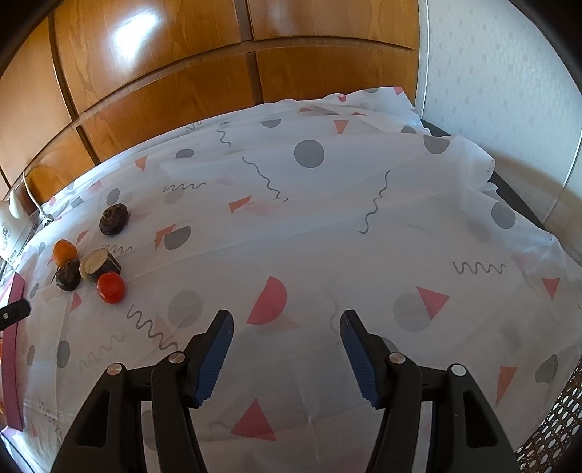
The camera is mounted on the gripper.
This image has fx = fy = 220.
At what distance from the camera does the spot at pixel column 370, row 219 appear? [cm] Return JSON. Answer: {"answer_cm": 18.1}
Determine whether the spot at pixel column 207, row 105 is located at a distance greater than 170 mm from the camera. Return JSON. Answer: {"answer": true}
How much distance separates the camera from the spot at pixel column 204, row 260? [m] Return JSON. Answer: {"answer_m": 0.176}
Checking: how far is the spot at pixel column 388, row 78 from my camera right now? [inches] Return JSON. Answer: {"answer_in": 13.4}
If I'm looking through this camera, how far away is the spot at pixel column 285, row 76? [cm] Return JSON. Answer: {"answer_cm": 32.6}
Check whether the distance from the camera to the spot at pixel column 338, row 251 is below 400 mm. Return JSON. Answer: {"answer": true}
